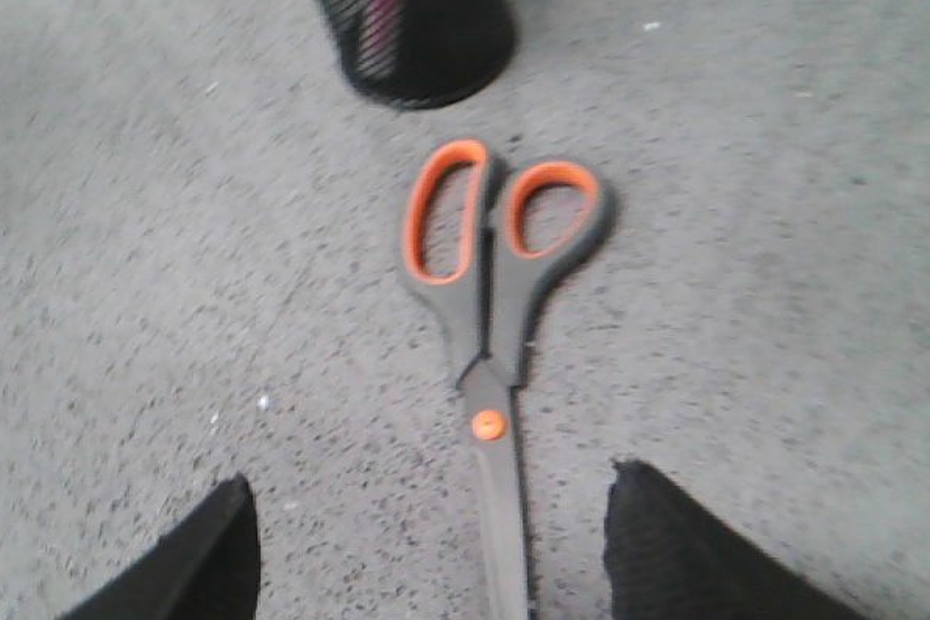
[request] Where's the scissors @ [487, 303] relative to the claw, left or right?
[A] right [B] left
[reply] A
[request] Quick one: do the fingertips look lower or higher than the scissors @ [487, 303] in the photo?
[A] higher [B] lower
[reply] B
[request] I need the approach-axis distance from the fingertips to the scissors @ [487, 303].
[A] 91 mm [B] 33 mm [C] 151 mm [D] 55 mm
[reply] C
